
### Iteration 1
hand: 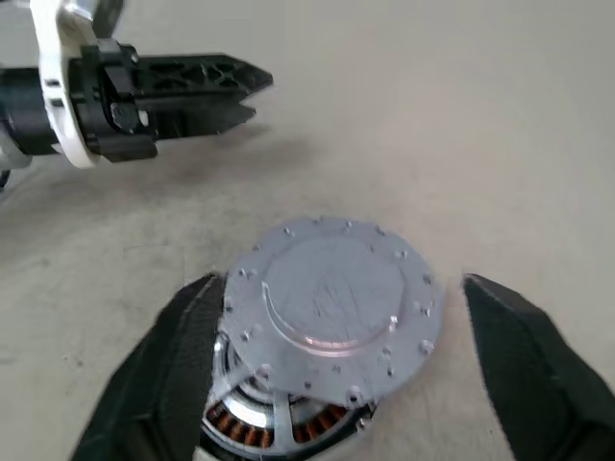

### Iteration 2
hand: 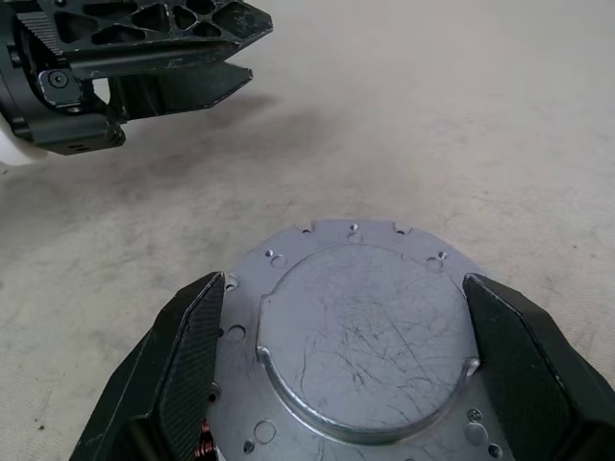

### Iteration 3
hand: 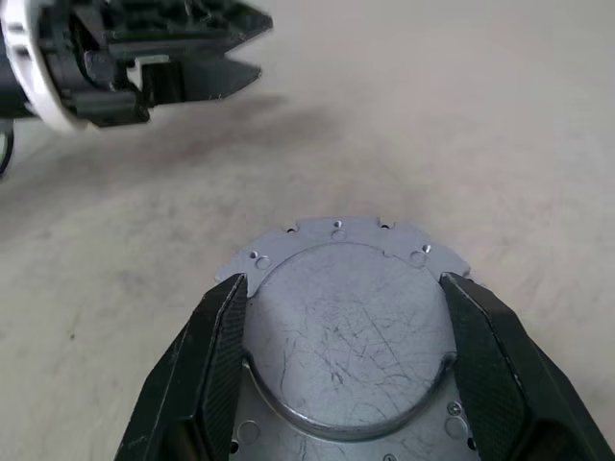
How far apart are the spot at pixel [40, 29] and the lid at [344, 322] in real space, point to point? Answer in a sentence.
It's about 17.2 cm.
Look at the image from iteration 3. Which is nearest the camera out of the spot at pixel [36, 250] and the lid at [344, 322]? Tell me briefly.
Should be the lid at [344, 322].
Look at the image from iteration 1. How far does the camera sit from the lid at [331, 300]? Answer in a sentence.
The camera is 14.1 cm from the lid at [331, 300].
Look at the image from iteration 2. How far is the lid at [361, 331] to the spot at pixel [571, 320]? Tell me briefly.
roughly 8.0 cm
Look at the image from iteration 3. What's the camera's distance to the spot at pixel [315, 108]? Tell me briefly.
Depth: 24.8 cm.
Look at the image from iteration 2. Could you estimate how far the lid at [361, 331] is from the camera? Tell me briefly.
About 9.3 cm.
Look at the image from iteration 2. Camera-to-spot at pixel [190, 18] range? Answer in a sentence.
That's 13.0 cm.
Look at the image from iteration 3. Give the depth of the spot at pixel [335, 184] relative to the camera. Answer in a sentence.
The spot at pixel [335, 184] sits about 19.5 cm away.
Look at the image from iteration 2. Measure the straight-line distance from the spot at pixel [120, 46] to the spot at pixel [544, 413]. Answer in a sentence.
It's about 14.9 cm.
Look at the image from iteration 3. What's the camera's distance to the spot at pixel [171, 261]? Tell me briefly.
Somewhere near 17.7 cm.
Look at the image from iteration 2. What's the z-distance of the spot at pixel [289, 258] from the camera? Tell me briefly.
11.4 cm.
